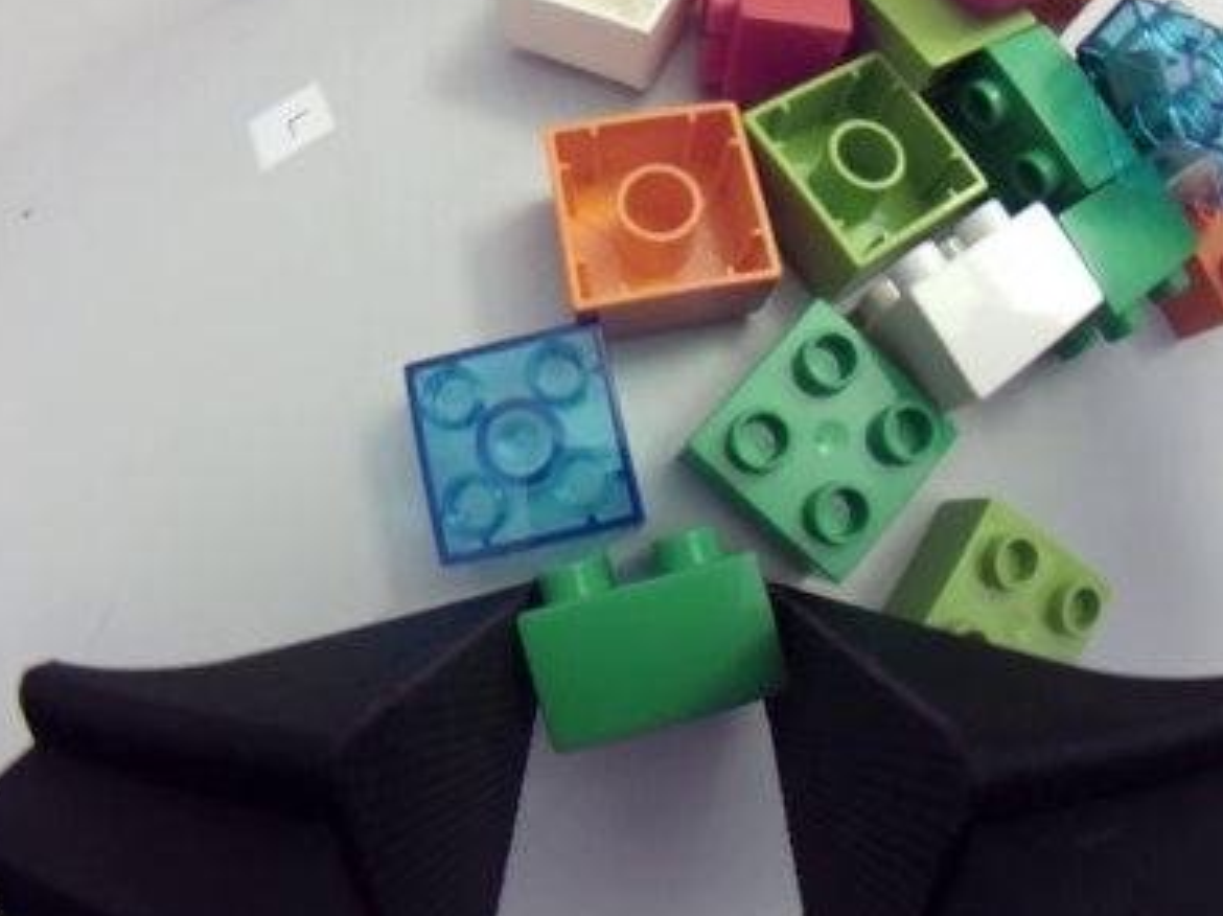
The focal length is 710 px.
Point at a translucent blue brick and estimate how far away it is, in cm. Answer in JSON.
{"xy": [515, 440], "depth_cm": 10.3}
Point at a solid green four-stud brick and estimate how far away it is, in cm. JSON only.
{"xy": [823, 437], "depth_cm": 10.4}
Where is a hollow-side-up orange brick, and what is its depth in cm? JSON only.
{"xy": [656, 208], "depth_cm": 11.2}
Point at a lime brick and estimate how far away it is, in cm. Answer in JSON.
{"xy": [1001, 578], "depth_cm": 9.9}
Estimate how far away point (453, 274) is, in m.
0.126
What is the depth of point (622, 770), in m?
0.113
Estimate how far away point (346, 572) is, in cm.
11.7
